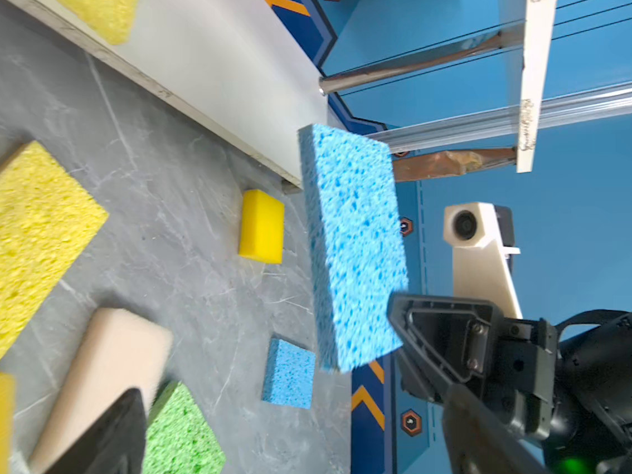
> To come at the green sponge seen at x=184, y=455 from its side facing away from the gripper, should you approach it from its left or right, in the camera's view?
[A] right [B] left
[B] left
> Sliding the green sponge seen at x=184, y=455 away from the blue sponge seen at x=348, y=176? Push it left or right, as the camera sees it?
[A] right [B] left
[B] left
